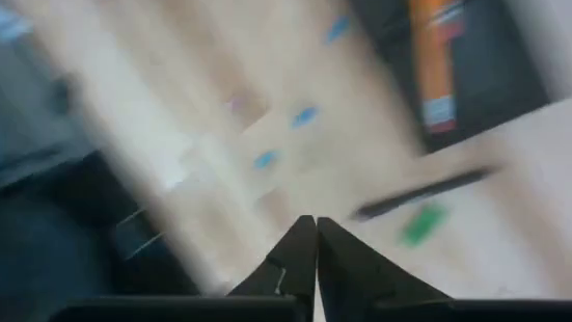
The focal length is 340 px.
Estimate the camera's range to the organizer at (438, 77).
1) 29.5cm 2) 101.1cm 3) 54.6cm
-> 1
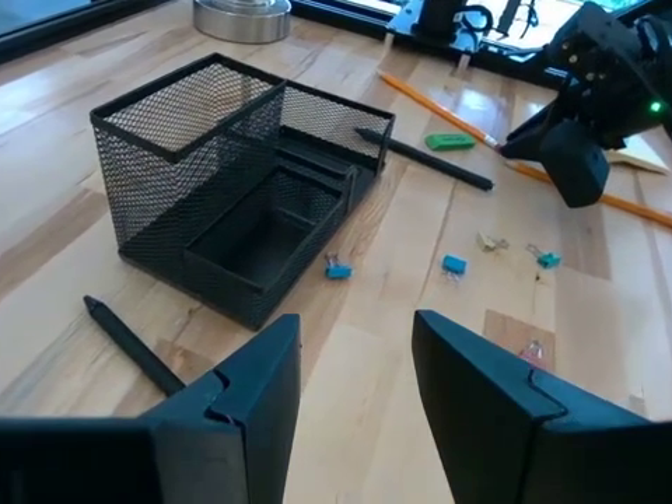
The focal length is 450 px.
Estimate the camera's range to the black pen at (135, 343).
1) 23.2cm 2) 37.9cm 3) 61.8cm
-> 1
